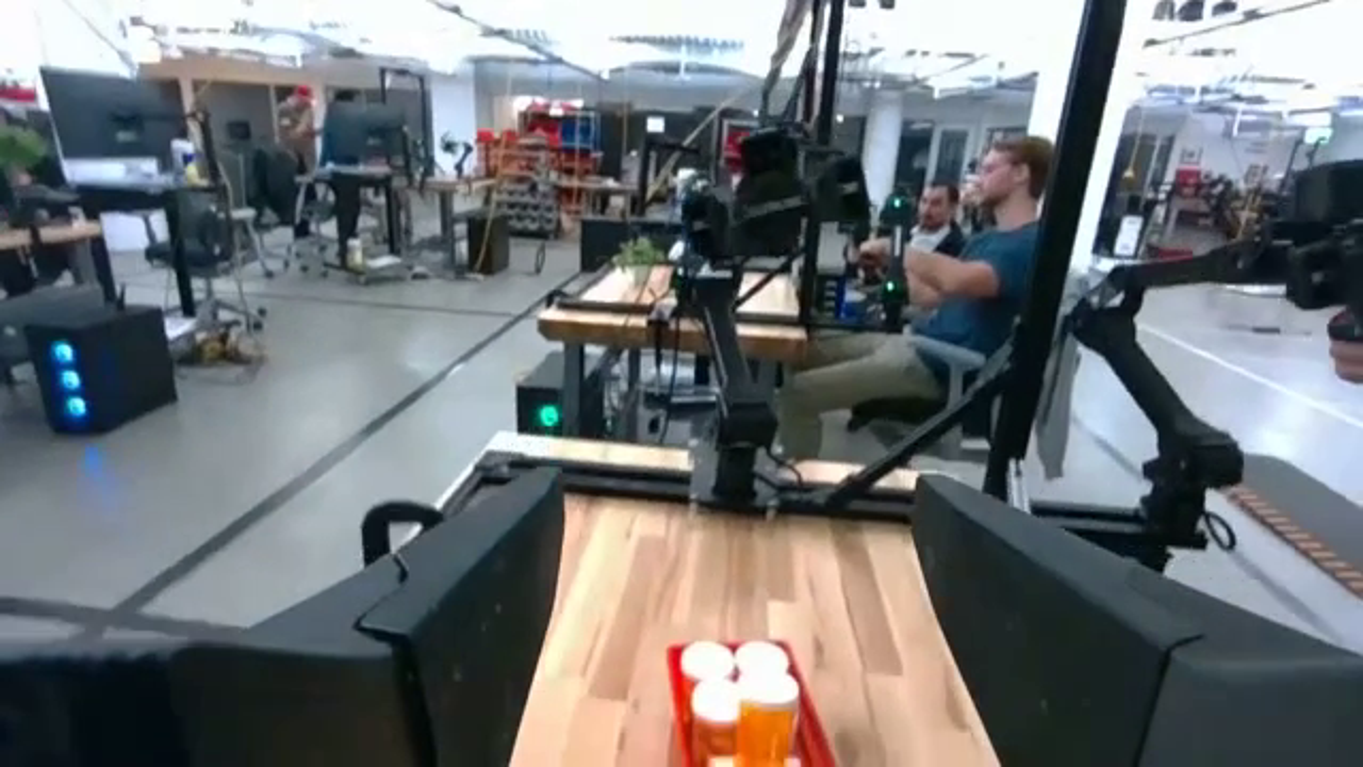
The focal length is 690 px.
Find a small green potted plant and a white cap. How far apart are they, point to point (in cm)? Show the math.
Small green potted plant: pixel (642, 256), depth ≈ 257.6 cm
White cap: pixel (708, 659), depth ≈ 59.1 cm
Offset in the image plane ≈ 75.1 cm
Depth offset = 257.6 - 59.1 = 198.5 cm
Total distance = √(offset in the image plane² + depth offset²) = √(75.1² + 198.5²) = 212.2 cm
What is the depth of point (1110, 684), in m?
0.068
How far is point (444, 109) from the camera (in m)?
5.519
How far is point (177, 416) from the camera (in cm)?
324.4
